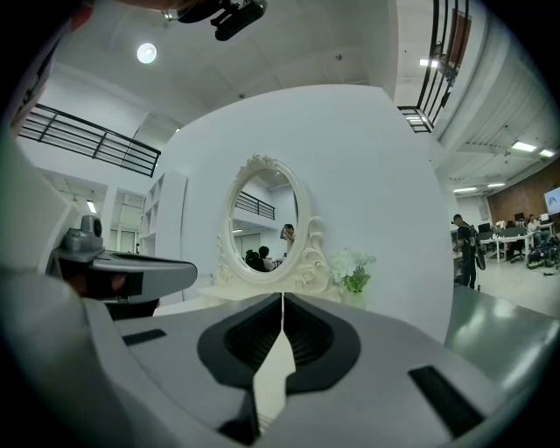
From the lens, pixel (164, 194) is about 101.1 cm away.
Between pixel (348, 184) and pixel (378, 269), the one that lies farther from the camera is pixel (348, 184).
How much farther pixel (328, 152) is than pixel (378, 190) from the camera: 11.3 cm.
